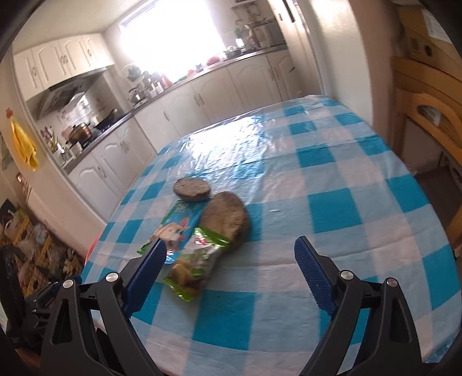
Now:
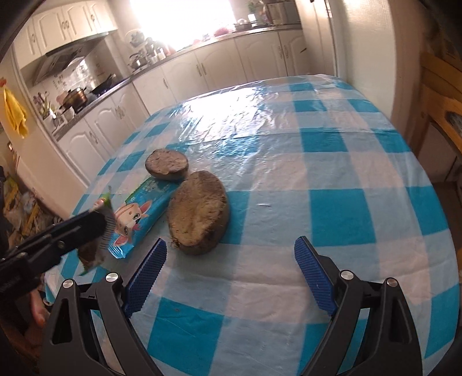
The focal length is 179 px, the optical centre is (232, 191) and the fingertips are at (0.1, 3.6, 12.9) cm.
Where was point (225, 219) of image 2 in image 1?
[248, 223]
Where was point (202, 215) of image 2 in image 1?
[230, 223]
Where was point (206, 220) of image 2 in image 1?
[234, 225]
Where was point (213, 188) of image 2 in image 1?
[236, 203]
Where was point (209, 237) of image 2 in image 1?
[237, 237]
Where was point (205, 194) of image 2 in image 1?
[230, 208]
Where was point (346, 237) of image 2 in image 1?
[339, 223]
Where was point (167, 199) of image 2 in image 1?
[200, 215]
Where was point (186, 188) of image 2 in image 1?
[213, 206]
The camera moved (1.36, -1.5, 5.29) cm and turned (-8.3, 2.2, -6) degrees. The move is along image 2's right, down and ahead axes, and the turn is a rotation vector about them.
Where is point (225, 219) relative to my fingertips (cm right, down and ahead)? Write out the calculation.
In image 1: (248, 223)
Lens distortion: small
Corrected for the turn = (248, 223) rotated by (8.3, -2.2, 6) degrees = (239, 198)
Disparity in y = 198 - 219 = -21 px
Pixels from centre = 198 - 191 = 7 px
Depth = (focal length * move down - pixels from centre * move ahead) / disparity = (179 * (-1.5) - 7 * 5.29) / (-21) = (-268.5 - 37.03) / (-21) = -305.53 / (-21) = 14.5 cm
Right of the camera = (x - centre x) * depth / focal length = (225 - 232) * 14.5 / 179 = -0.6 cm
Down from the camera = (y - centre y) * depth / focal length = (219 - 191) * 14.5 / 179 = 2.3 cm
Offset = (right, down, depth) - fingertips = (-0.6, 2.3, 14.5) - (0.1, 3.6, 12.9) = (-0.7, -1.3, 1.6) cm
Between the fingers? no
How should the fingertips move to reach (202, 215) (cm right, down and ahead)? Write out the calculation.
In image 1: (230, 223)
Lens distortion: small
Corrected for the turn = (230, 223) rotated by (8.3, -2.2, 6) degrees = (221, 196)
Disparity in x = 221 - 202 = 19 px
Pixels from centre = 221 - 232 = -11 px
Depth = (focal length * move right - pixels from centre * move ahead) / disparity = (179 * 1.36 - (-11) * 5.29) / 19 = (243.44 - (-58.19)) / 19 = 301.63 / 19 = 15.9 cm
Right of the camera = (x - centre x) * depth / focal length = (202 - 232) * 15.9 / 179 = -2.7 cm
Down from the camera = (y - centre y) * depth / focal length = (215 - 191) * 15.9 / 179 = 2.1 cm
Offset = (right, down, depth) - fingertips = (-2.7, 2.1, 15.9) - (0.1, 3.6, 12.9) = (-2.8, -1.5, 3.0) cm
Between the fingers? no
